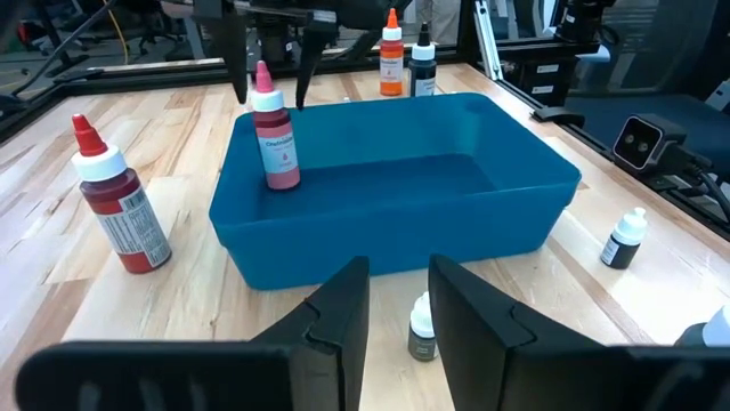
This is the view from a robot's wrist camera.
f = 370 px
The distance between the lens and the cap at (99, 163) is 24cm.
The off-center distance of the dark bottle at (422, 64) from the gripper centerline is 6cm right.
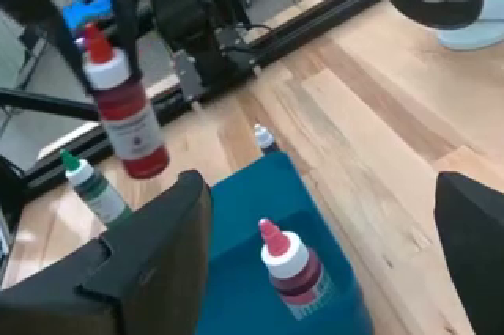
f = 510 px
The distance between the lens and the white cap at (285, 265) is 32cm.
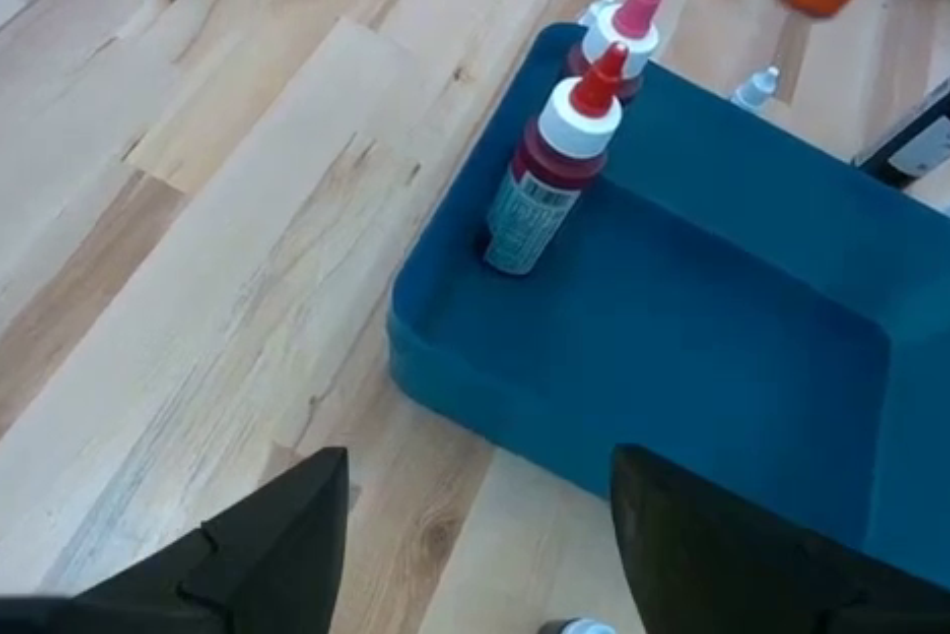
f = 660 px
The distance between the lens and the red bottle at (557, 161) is 25cm.
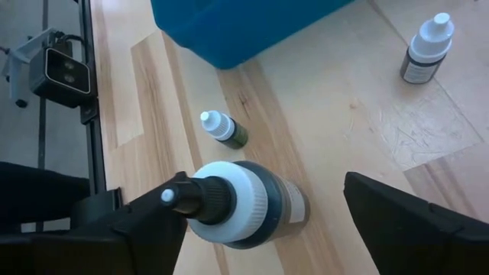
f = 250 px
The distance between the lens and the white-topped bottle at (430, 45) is 13cm.
